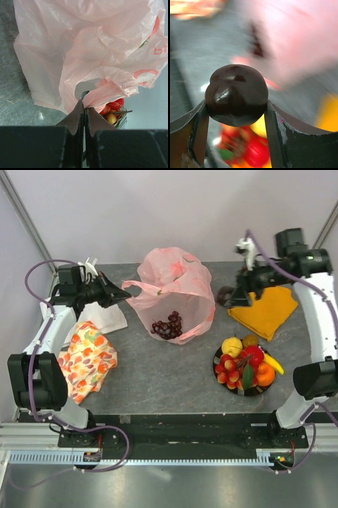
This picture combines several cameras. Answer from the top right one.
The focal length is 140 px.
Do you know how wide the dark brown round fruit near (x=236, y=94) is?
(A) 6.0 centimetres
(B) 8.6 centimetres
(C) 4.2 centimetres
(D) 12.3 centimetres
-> A
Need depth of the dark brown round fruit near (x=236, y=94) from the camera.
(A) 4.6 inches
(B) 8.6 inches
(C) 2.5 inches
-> A
